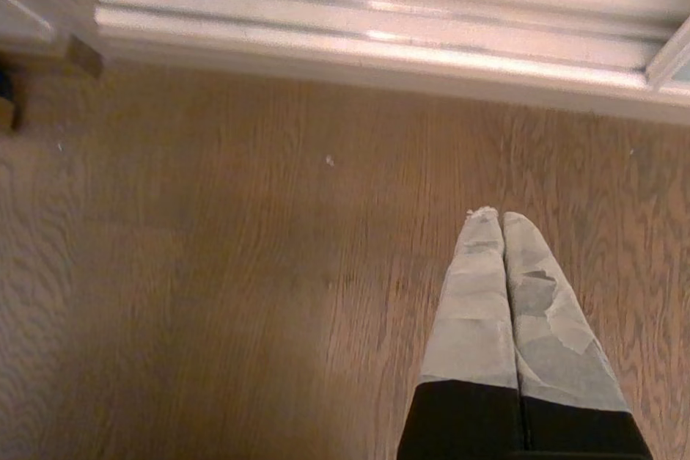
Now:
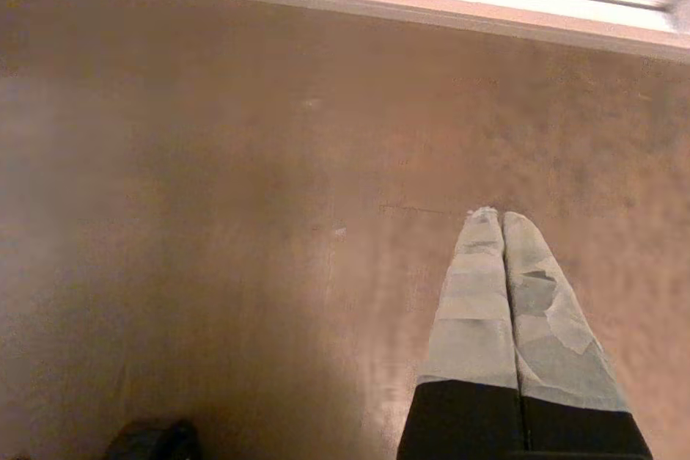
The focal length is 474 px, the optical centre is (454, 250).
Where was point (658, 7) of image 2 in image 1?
[633, 68]
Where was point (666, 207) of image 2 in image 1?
[666, 252]
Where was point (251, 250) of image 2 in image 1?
[259, 299]
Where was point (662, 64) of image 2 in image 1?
[644, 123]
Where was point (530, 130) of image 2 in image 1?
[530, 182]
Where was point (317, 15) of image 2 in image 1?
[337, 86]
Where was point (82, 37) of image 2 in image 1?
[128, 107]
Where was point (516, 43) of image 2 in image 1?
[512, 107]
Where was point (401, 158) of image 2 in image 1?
[409, 208]
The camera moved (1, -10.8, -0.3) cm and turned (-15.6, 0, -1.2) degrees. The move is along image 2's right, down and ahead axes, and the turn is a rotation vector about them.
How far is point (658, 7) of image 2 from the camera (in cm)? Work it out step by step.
Match in image 1: (633, 68)
Lens distortion: small
Without the rotation = (633, 68) rotated by (15.6, 0, 1.2) degrees = (668, -97)
Parallax in y = -97 - 7 = -104 px
Pixels from centre = -97 - 250 = -347 px
Depth = (focal length × move down - pixels from centre × move ahead) / parallax = (474 × (-10.8) - (-347) × (-0.3)) / (-104) = (-5119.2 - 104.1) / (-104) = -5223.3 / (-104) = 50.2 cm
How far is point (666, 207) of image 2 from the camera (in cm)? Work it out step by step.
Match in image 1: (666, 252)
Lens distortion: small
Without the rotation = (666, 252) rotated by (15.6, 0, 1.2) degrees = (675, 125)
Parallax in y = 125 - 207 = -82 px
Pixels from centre = 125 - 250 = -125 px
Depth = (focal length × move down - pixels from centre × move ahead) / parallax = (474 × (-10.8) - (-125) × (-0.3)) / (-82) = (-5119.2 - 37.5) / (-82) = -5156.7 / (-82) = 62.9 cm
